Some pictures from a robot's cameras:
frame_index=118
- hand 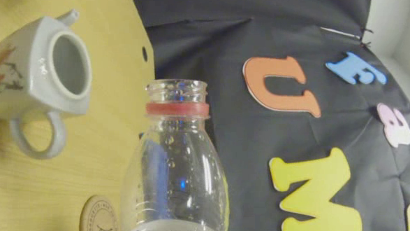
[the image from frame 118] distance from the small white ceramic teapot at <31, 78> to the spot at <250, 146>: 69.6cm.
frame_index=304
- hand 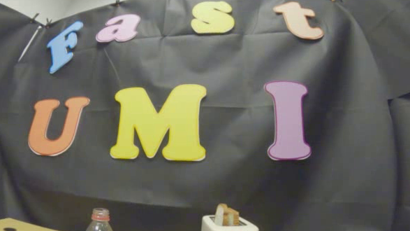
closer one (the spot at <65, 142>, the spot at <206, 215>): The spot at <206, 215>.
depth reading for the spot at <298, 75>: 81.5cm.
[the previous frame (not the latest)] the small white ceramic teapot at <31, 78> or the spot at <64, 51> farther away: The spot at <64, 51>.
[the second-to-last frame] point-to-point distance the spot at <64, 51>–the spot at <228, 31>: 112.7cm.
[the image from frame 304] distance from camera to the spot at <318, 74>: 79.7cm.
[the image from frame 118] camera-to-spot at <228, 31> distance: 112.0cm.
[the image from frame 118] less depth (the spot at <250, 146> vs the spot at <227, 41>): The spot at <250, 146>.
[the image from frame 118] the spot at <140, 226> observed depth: 9.0cm.
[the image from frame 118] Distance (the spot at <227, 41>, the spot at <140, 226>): 108.2cm.
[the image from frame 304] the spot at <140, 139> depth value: 80.2cm.
